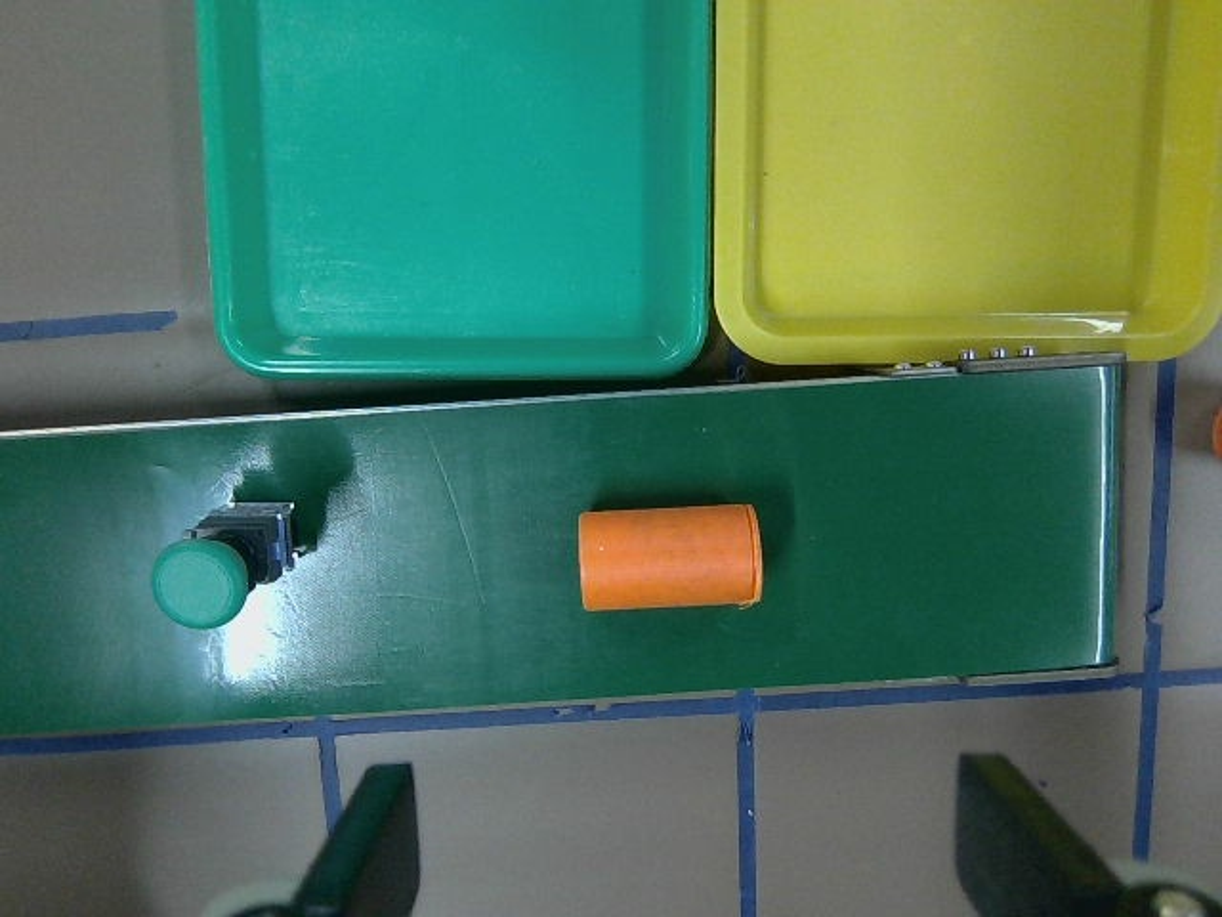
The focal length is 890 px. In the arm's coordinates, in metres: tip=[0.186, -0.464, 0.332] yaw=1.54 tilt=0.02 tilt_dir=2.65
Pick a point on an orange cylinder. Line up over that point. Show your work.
Orange cylinder: pixel (684, 554)
Where the gripper would land: (639, 535)
Offset right in the picture ~ 0.020 m
Offset up in the picture ~ -0.008 m
Picture right, in the arm's axes = (cos(yaw), sin(yaw)) = (cos(1.54), sin(1.54)) = (0.031, 1.000)
Picture up, in the arm's axes = (-sin(yaw), cos(yaw)) = (-1.000, 0.031)
Move = offset right * picture right + offset up * picture up = 0.020 * (0.031, 1.000) + (-0.008) * (-1.000, 0.031) = (0.009, 0.020) m
Target = tip + move = (0.186, -0.464) + (0.009, 0.020) = (0.195, -0.444) m
Length of the move = sqrt(0.009**2 + 0.020**2) = 0.022 m
Lined up already (within 0.02 m)? 0.022 >= 0.02, so no
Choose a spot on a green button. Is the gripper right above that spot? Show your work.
Green button: pixel (201, 583)
Where the gripper would land: (639, 535)
Offset right in the picture ~ -0.183 m
Offset up in the picture ~ -0.010 m
Picture right, in the arm's axes = (cos(yaw), sin(yaw)) = (cos(1.54), sin(1.54)) = (0.031, 1.000)
Picture up, in the arm's axes = (-sin(yaw), cos(yaw)) = (-1.000, 0.031)
Move = offset right * picture right + offset up * picture up = -0.183 * (0.031, 1.000) + (-0.010) * (-1.000, 0.031) = (0.004, -0.183) m
Target = tip + move = (0.186, -0.464) + (0.004, -0.183) = (0.190, -0.647) m
Length of the move = sqrt(0.004**2 + (-0.183)**2) = 0.183 m
Lined up (within 0.02 m)? 0.183 >= 0.02, so no
